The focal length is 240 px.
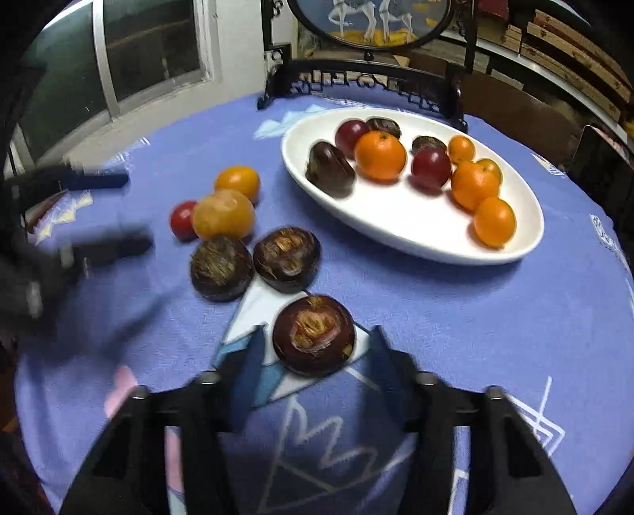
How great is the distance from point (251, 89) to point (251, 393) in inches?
59.79

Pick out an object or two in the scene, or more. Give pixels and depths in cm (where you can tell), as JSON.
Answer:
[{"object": "black carved stand", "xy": [372, 20]}, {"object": "window", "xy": [150, 47]}, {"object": "small red tomato", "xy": [182, 220], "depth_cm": 15.5}, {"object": "yellow-orange fruit", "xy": [237, 182], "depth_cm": 16.7}, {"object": "white plate", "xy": [396, 221], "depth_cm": 17.1}]

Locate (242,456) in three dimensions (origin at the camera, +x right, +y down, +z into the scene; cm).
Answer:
(-3.6, 8.8, 8.6)

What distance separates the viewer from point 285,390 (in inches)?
4.29

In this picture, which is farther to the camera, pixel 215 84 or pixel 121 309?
pixel 215 84

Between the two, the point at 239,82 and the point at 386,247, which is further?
the point at 239,82

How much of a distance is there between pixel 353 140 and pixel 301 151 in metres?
0.049

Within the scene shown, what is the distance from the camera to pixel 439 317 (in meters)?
0.131

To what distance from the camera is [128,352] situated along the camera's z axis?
0.111 metres

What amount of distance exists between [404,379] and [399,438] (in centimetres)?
4.6

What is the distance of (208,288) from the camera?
0.417ft

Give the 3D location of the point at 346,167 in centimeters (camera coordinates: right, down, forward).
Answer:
(2.0, -7.2, 16.1)

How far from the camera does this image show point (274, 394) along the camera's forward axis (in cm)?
10.7

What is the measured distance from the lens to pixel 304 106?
366 mm

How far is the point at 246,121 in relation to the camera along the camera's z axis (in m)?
0.331

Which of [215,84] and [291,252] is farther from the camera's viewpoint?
[215,84]

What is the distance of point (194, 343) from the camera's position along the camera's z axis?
12.1 cm

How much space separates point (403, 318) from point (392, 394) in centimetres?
5.7
